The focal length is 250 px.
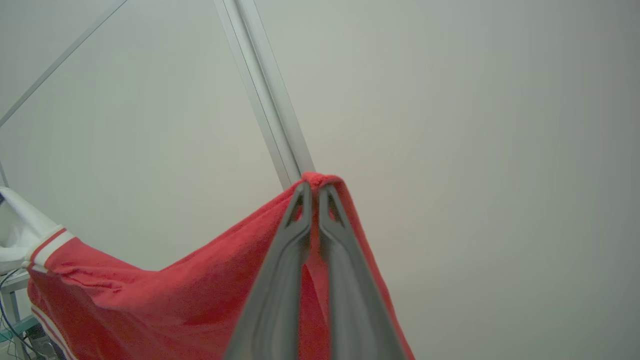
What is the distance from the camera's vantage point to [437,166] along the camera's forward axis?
0.371m

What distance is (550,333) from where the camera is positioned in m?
0.349

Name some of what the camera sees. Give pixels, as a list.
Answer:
- garment (165, 300)
- striped cuff (49, 244)

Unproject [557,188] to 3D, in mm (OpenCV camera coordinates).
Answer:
(335, 16, 328)

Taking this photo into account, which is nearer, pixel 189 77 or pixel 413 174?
pixel 413 174

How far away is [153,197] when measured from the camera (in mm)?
550

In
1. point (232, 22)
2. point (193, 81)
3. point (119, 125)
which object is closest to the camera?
point (232, 22)

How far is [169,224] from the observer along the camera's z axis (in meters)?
0.544

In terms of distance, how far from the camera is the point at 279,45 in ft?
1.366

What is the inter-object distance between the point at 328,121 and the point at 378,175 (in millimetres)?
123

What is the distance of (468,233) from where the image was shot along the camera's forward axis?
368 millimetres

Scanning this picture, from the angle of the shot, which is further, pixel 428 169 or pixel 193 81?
pixel 193 81

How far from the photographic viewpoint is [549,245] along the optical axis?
0.338m

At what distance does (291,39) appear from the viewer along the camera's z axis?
40.9cm

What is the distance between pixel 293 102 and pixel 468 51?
0.274 m

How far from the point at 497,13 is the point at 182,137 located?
22.73 inches

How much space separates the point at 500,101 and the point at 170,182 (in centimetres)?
62.3

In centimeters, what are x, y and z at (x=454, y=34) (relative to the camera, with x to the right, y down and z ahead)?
(19.4, -20.3, 34.0)
